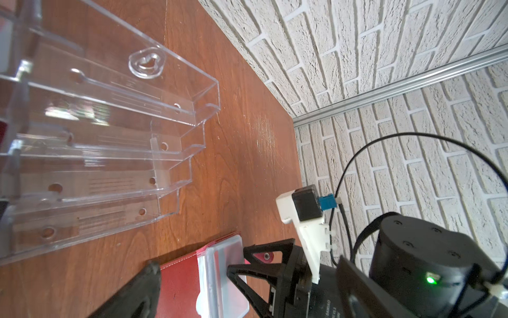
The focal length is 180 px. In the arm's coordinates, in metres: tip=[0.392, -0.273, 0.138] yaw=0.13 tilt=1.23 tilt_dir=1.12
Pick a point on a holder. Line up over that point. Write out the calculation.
Holder: pixel (178, 283)
Spot straight below the gripper: (127, 265)
Error right in the picture ≈ 0.052 m
Error up in the picture ≈ -0.018 m
Picture right, in the arm's axes = (cos(yaw), sin(yaw)) = (cos(0.13), sin(0.13)) = (0.992, 0.130)
Picture up, in the arm's axes = (-sin(yaw), cos(yaw)) = (-0.130, 0.992)
Move = error right * picture right + error up * picture up = 0.052 * (0.992, 0.130) + (-0.018) * (-0.130, 0.992) = (0.054, -0.011) m
New position = tip + move = (0.392, -0.273) + (0.054, -0.011) = (0.446, -0.284) m
Length of the move = sqrt(0.054^2 + (-0.011)^2) = 0.055 m
Already lined up (within 0.02 m)? 0.055 >= 0.02, so no
